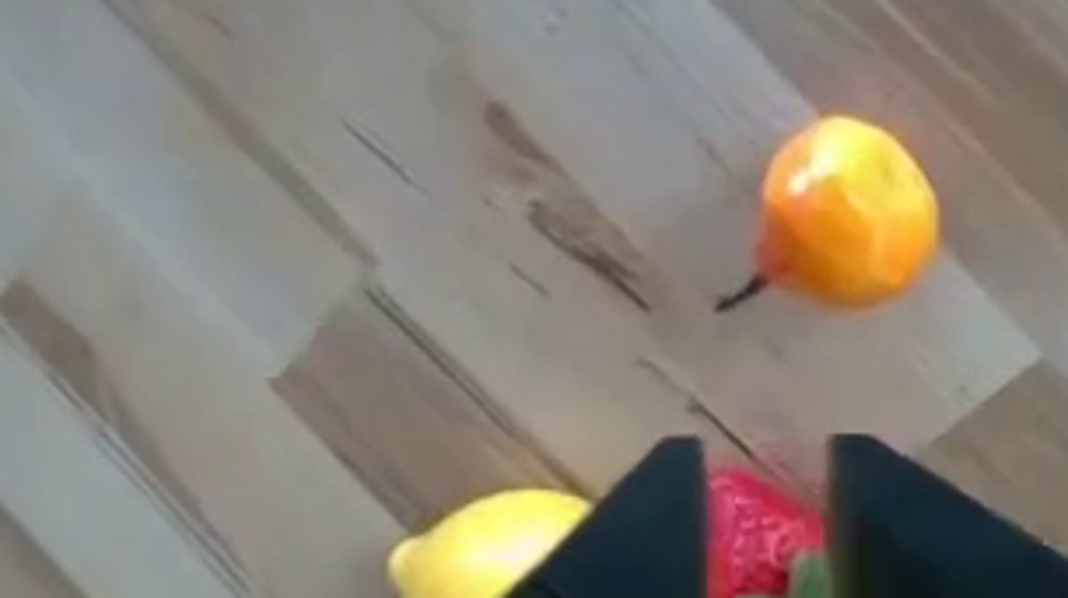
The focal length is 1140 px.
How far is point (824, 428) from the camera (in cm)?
22.2
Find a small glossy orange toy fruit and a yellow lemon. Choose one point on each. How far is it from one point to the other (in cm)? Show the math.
Small glossy orange toy fruit: at (849, 204), depth ≈ 18.5 cm
Yellow lemon: at (460, 564), depth ≈ 21.6 cm
Difference across the image ≈ 9.6 cm
Depth difference = 21.6 − 18.5 = 3.1 cm
Straight-line distance = √(difference across the image² + depth difference²) = √(9.6² + 3.1²) = 10.1 cm
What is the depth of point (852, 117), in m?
0.205
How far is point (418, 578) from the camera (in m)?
0.224
